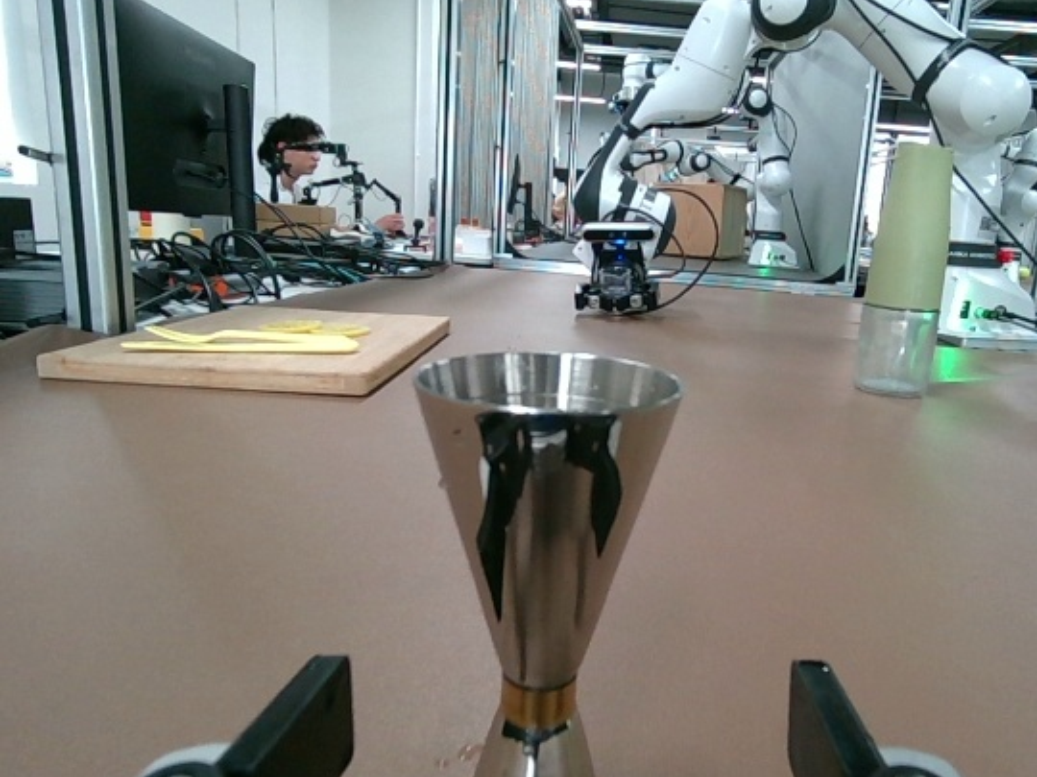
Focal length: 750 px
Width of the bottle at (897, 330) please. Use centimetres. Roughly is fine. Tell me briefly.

To fit around the bottle at (897, 330), the fingers should spread 7 centimetres.

